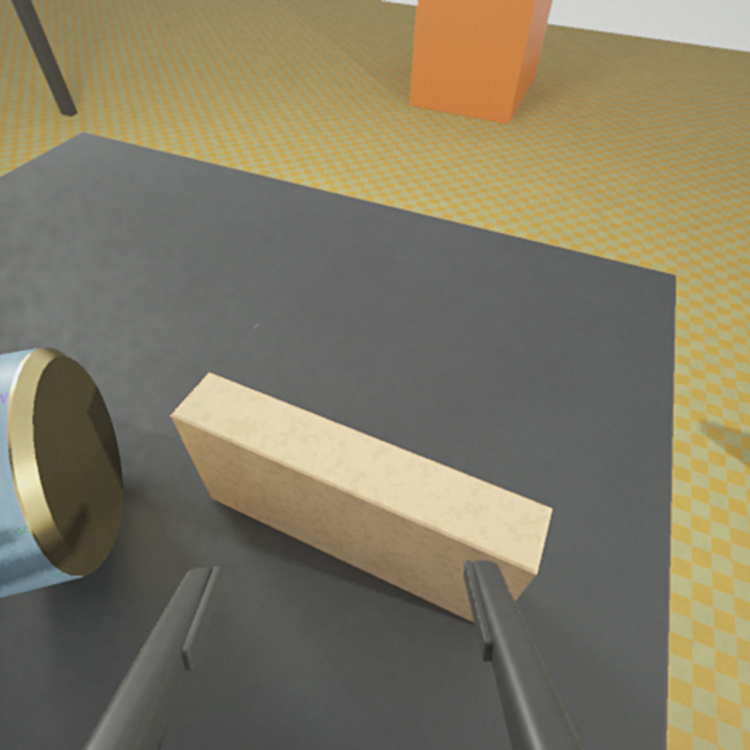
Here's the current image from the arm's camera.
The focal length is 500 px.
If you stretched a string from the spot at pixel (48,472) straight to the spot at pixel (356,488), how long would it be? 4 inches
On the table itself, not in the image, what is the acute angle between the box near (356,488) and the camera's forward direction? 67 deg
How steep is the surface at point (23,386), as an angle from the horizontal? 45 deg
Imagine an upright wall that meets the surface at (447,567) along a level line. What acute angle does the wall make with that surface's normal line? 90 deg
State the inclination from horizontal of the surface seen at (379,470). 0 deg
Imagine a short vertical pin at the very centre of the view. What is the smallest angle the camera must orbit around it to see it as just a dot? 40 deg
